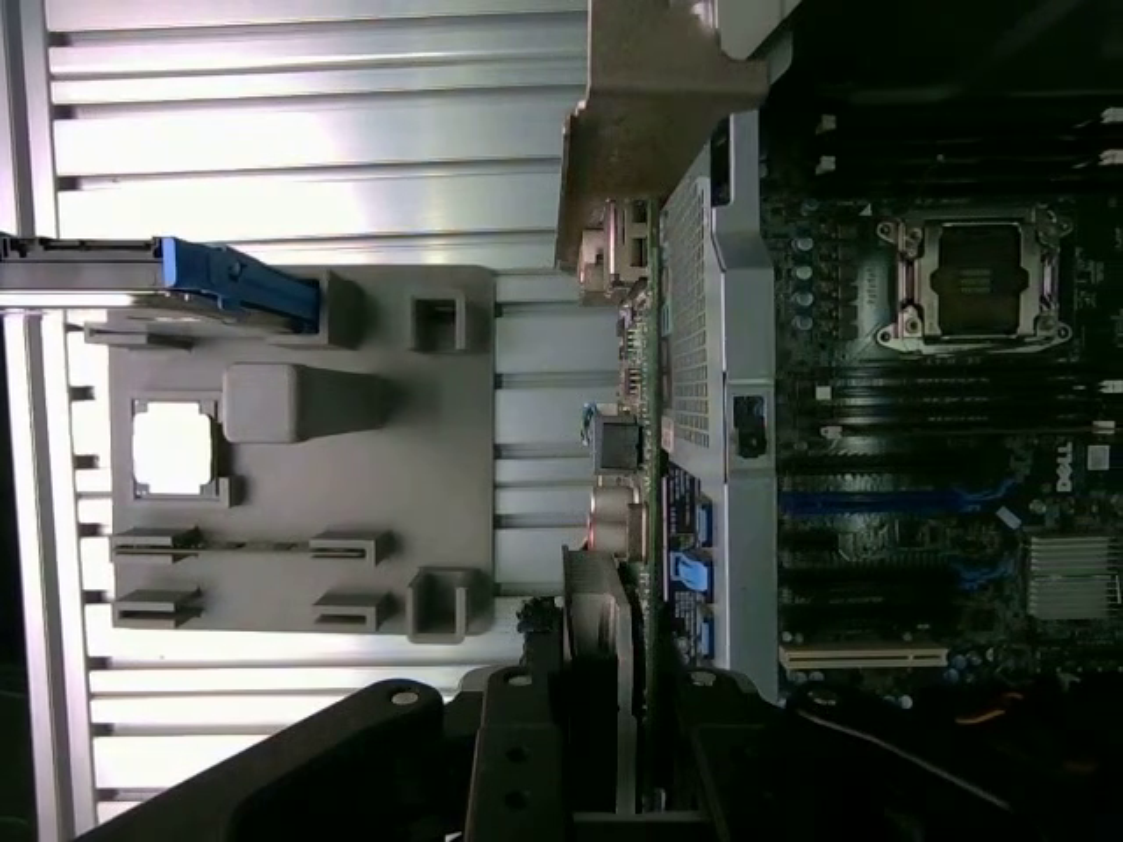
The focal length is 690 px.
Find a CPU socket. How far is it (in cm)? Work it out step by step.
Position in the image: (976, 271)
Endpoints: (897, 280), (1055, 280)
Apparent size = 1055 − 897 = 158 px
True size ≈ 8.3 cm
Distance from the camera = focal length × true size / apparent size = 690 × 8.3 / 158 = 36.2 cm
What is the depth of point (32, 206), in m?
0.39
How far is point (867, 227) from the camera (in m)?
0.36
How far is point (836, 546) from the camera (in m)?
0.37
